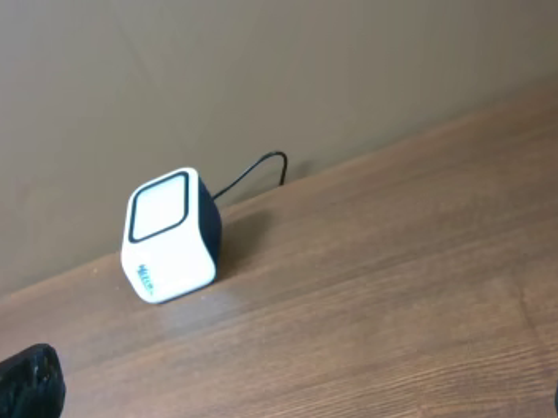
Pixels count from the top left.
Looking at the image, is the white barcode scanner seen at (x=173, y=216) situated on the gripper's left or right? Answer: left
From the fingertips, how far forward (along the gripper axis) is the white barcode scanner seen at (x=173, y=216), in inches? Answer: 15.2 in
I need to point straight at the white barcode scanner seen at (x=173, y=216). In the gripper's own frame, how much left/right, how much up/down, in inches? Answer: left: 5.6 in, down: 7.0 in
